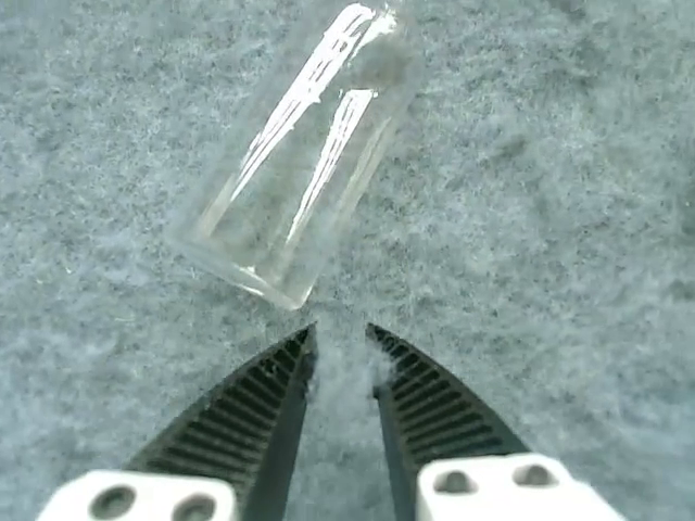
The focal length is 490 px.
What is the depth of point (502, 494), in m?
0.073
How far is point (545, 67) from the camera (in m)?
0.167
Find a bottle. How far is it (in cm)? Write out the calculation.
Location: (262, 223)
Opposite edges: (245, 103), (371, 175)
Apparent size = √((371 − 245)² + (175 − 103)²) = 145 px
Real size ≈ 5.1 cm
Depth = focal length × real size ÷ apparent size = 490 × 5.1 ÷ 145 = 17.2 cm
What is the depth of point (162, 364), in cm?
14.9
